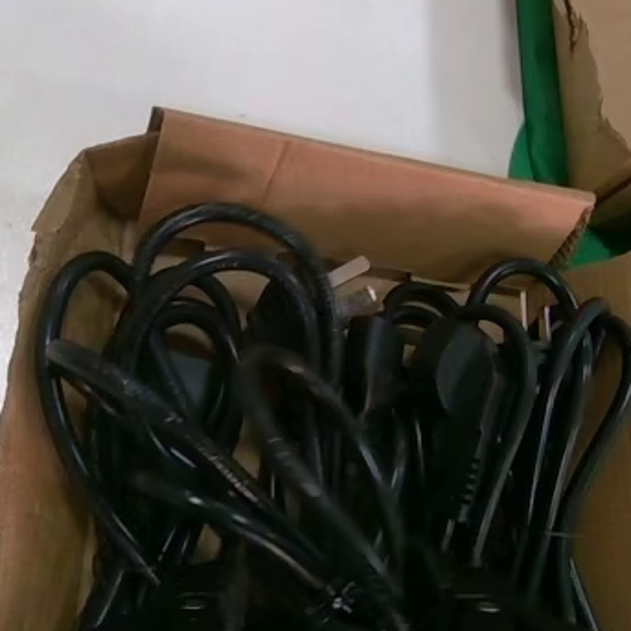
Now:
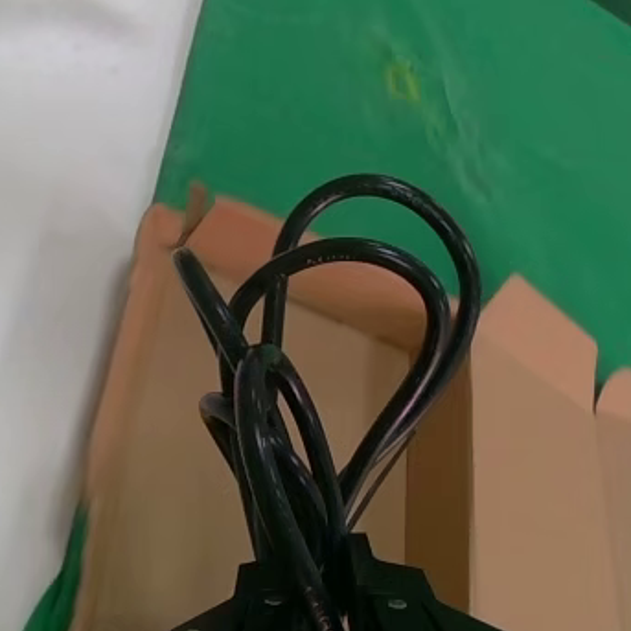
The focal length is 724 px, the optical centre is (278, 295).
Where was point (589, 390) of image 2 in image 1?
out of view
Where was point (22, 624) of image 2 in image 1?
[509, 155]
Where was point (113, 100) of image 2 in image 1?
out of view
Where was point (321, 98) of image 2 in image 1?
out of view
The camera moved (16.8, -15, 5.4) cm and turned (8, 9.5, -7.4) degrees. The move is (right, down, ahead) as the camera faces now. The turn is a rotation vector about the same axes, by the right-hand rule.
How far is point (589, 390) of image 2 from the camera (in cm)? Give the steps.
In image 1: out of view, so can't triangulate
Estimated depth ≈ 54.2 cm
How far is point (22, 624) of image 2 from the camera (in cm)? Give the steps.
In image 1: (509, 155)
Lens distortion: small
Without the rotation = (509, 155) rotated by (-8, -9.5, 7.4) degrees = (389, 283)
Parallax in x = 389 - 22 = 367 px
Pixels from centre = 389 - 278 = 111 px
Depth = (focal length × move right - pixels from centre × move ahead) / parallax = (724 × 16.8 - 111 × 5.4) / 367 = (12163.2 - 599.4) / 367 = 11563.8 / 367 = 31.5 cm
